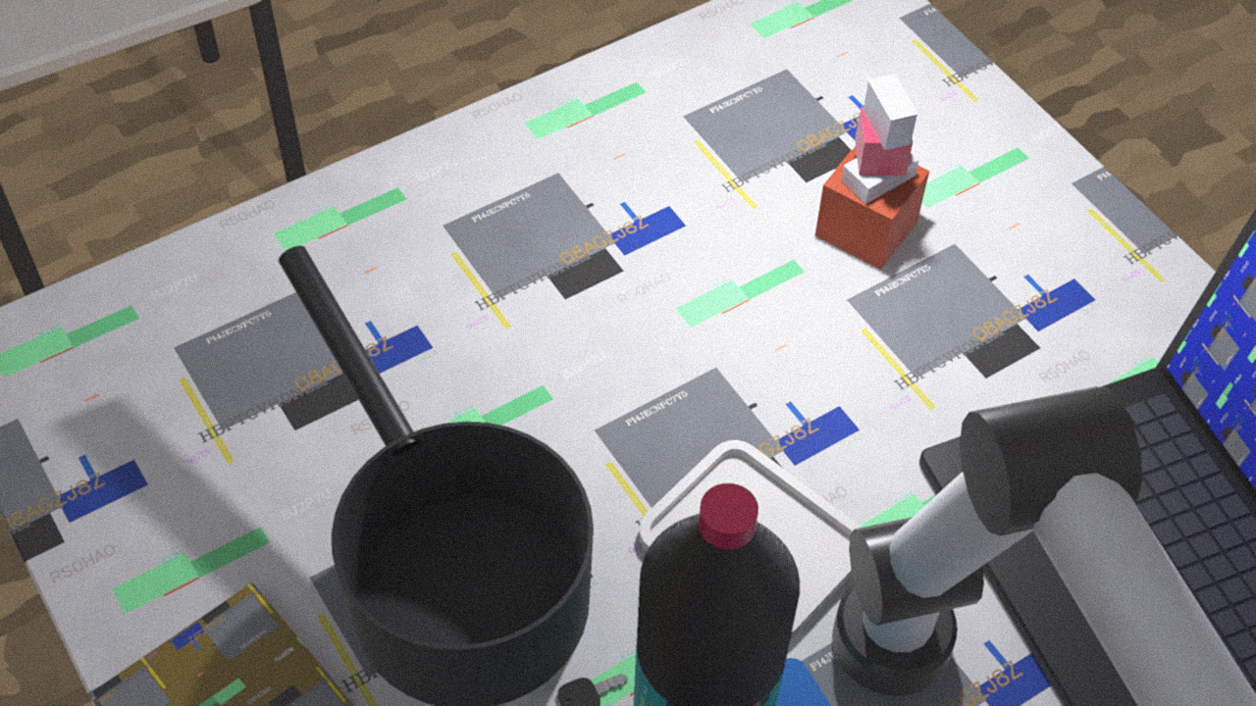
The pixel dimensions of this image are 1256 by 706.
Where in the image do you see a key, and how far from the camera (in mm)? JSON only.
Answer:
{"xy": [587, 690], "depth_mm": 1129}

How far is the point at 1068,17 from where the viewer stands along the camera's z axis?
8.881ft

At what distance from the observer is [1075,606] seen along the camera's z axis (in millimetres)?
1163

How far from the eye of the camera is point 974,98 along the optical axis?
1465mm

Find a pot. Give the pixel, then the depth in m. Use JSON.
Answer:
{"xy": [453, 540], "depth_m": 1.194}

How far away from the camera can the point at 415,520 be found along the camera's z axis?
1.203 meters

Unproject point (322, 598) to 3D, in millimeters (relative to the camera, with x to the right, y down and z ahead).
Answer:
(-212, 170, 1170)

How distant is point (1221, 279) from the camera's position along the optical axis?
47.19 inches

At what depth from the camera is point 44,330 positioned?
4.268 ft

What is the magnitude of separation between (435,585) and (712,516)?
0.373 meters

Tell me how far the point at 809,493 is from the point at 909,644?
150 millimetres

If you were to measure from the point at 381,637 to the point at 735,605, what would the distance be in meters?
0.287

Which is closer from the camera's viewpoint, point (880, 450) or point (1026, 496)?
point (1026, 496)

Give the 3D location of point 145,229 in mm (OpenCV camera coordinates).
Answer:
(-690, -176, 2414)

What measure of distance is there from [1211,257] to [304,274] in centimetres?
163.0

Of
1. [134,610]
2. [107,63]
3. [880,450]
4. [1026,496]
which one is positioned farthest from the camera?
[107,63]

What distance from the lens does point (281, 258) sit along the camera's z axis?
3.913 feet

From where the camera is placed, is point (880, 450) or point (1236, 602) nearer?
point (1236, 602)

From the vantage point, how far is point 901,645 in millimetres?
1107
